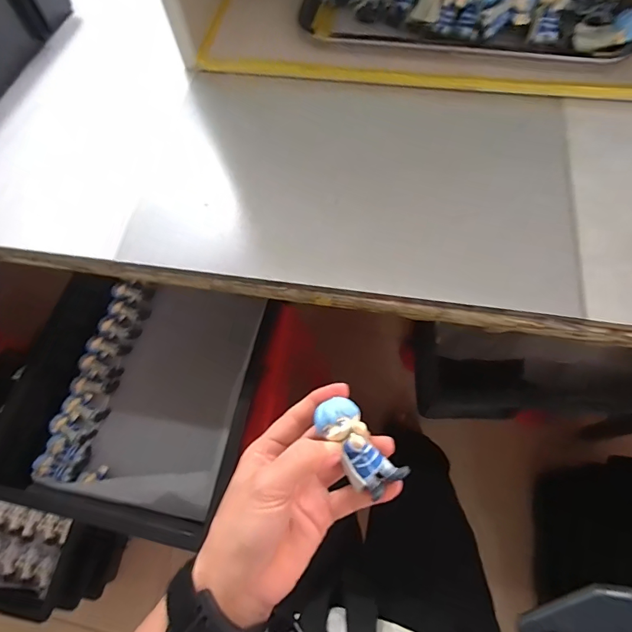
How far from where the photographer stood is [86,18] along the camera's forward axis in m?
0.543

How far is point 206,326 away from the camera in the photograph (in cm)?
67.0

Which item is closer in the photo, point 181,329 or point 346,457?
point 346,457

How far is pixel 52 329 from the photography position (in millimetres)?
564

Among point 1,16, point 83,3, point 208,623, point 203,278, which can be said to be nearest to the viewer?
point 208,623

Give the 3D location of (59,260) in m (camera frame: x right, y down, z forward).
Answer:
(-0.241, -0.052, 0.390)

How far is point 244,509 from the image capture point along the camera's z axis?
22.6 centimetres

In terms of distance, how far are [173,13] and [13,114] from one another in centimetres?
21.5

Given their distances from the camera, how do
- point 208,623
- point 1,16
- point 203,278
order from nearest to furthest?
point 208,623, point 203,278, point 1,16

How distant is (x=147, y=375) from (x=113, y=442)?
4.13 inches

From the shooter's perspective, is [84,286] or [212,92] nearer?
[212,92]

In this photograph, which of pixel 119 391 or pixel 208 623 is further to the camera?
pixel 119 391

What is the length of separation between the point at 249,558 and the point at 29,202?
1.476 feet

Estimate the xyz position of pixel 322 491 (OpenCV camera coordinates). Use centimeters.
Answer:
(0.4, 11.5, 27.1)

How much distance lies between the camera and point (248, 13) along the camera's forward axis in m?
0.440

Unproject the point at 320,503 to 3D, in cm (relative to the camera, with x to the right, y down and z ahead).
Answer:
(0.3, 12.1, 26.7)

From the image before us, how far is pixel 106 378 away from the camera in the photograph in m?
0.599

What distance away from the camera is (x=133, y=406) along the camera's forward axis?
620 millimetres

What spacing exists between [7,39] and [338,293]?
475mm

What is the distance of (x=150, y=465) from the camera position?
614 mm

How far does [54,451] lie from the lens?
0.563 meters

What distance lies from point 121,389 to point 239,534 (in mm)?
471

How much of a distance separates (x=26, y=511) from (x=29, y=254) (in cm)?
66.9
